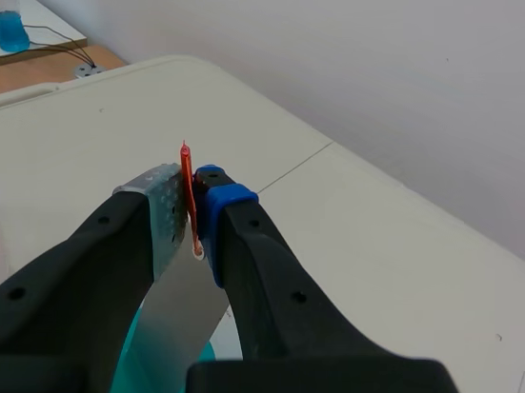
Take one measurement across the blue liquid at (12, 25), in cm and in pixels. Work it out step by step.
Actual size ≈ 8.9 cm
Opposite edges: (12, 11), (13, 51)
Apparent size = sqrt((13 - 12)^2 + (51 - 11)^2) = 40 px
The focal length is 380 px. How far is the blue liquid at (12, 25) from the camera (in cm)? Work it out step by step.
Depth = focal length * actual size / apparent size = 380 * 8.9 / 40 = 84.5 cm
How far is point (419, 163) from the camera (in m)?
0.536
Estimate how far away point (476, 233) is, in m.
0.394
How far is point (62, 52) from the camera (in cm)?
92.9
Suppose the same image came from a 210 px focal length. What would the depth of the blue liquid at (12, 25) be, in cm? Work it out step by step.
Depth = focal length * actual size / apparent size = 210 * 8.9 / 40 = 46.7 cm
